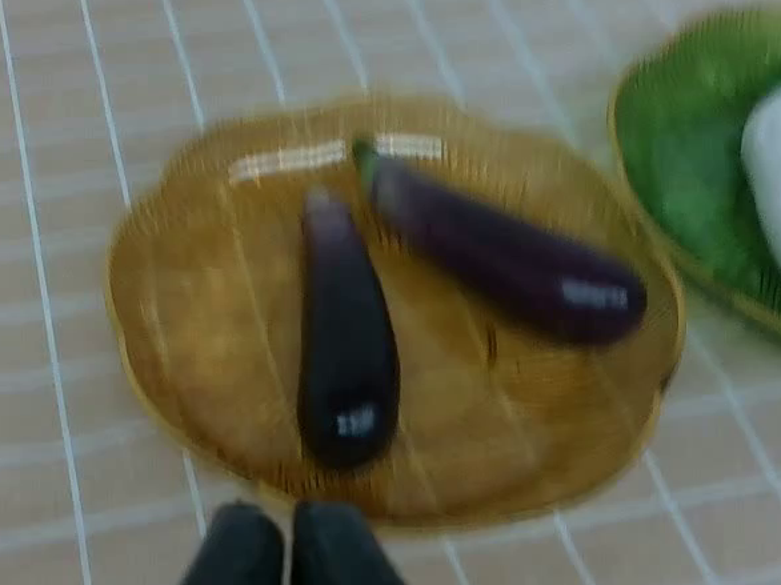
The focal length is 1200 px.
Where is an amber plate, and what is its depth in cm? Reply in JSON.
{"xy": [203, 305], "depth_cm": 55.1}
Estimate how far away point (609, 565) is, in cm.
46.7
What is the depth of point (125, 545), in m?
0.47
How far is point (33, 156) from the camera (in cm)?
61.9
